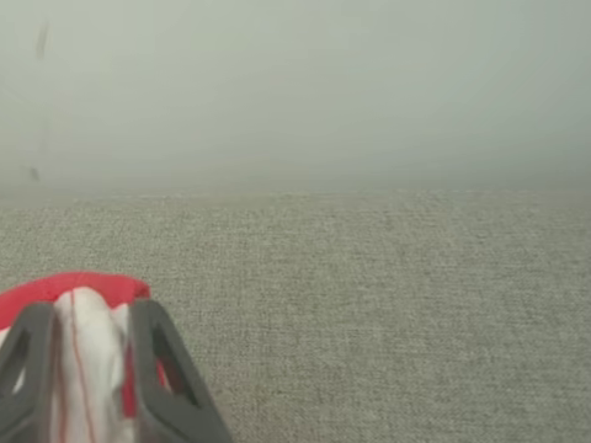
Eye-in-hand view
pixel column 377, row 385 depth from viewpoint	158 mm.
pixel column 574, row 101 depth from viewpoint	362 mm.
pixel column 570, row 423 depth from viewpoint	152 mm.
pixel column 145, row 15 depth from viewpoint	312 mm.
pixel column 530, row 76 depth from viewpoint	351 mm.
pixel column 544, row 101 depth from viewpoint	360 mm.
